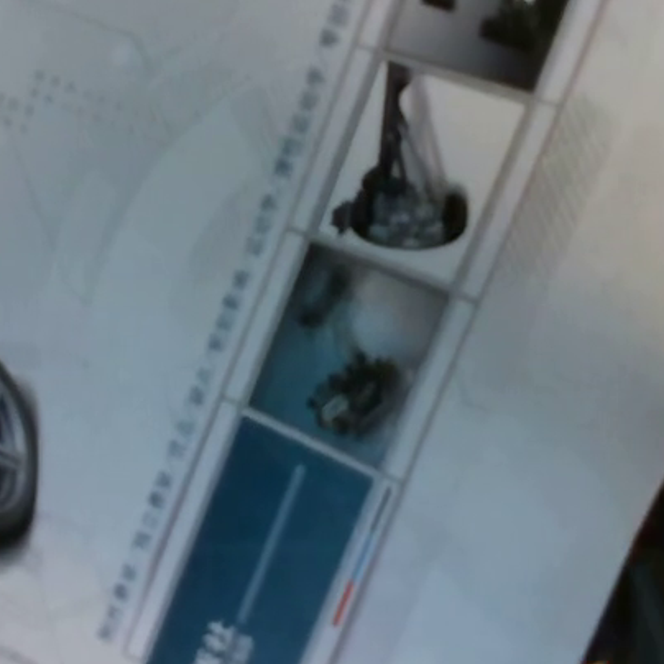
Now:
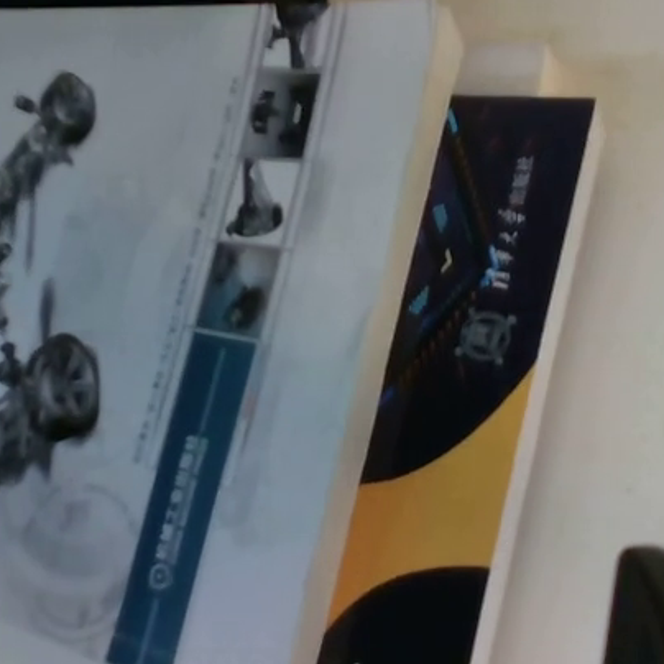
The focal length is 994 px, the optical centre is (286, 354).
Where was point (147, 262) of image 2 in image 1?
[151, 238]
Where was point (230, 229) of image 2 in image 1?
[343, 218]
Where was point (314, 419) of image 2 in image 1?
out of view
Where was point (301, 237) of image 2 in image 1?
[503, 278]
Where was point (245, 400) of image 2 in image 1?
[341, 587]
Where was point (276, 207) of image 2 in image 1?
[455, 195]
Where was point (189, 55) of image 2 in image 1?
out of view
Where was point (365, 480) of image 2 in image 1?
out of view
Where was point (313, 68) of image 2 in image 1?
out of view
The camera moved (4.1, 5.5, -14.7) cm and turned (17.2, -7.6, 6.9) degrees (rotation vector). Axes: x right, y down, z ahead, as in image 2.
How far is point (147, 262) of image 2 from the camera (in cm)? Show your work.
Match in image 1: (151, 238)
Lens distortion: small
Corrected for the turn = (151, 238) rotated by (-17.2, 7.6, -6.9) degrees = (289, 548)
Parallax in y = 548 - 262 = 286 px
Pixels from centre = 548 - 354 = 194 px
Depth = (focal length · move down - pixels from centre · move ahead) / parallax = (994 · 5.5 - 194 · (-14.7)) / 286 = (5467 - (-2851.8)) / 286 = 8318.8 / 286 = 29.1 cm
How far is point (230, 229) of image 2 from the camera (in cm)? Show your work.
Match in image 1: (343, 218)
Lens distortion: small
Corrected for the turn = (343, 218) rotated by (-17.2, 7.6, -6.9) degrees = (479, 504)
Parallax in y = 504 - 229 = 275 px
Pixels from centre = 504 - 354 = 150 px
Depth = (focal length · move down - pixels from centre · move ahead) / parallax = (994 · 5.5 - 150 · (-14.7)) / 275 = (5467 - (-2205)) / 275 = 7672 / 275 = 27.9 cm
